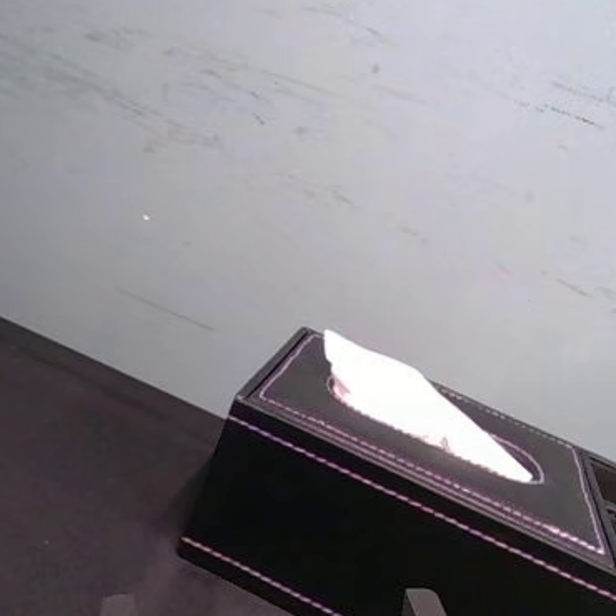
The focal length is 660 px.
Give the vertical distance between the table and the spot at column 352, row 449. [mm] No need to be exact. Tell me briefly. The spot at column 352, row 449 is 96mm above the table.
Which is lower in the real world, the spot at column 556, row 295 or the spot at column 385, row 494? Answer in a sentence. The one that's lower is the spot at column 385, row 494.
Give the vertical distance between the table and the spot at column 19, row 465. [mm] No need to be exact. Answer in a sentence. Measured up from the table, the spot at column 19, row 465 is at 0mm.
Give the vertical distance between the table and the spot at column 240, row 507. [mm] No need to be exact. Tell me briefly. The spot at column 240, row 507 is 44mm above the table.
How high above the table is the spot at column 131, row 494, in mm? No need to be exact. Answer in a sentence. Relative to the table, the height of the spot at column 131, row 494 is 0mm.
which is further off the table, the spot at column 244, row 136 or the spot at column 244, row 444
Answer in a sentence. The one that's higher is the spot at column 244, row 136.
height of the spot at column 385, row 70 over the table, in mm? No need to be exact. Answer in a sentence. Relative to the table, the height of the spot at column 385, row 70 is 253mm.
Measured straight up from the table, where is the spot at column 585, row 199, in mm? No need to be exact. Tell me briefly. The spot at column 585, row 199 is 213mm above the table.
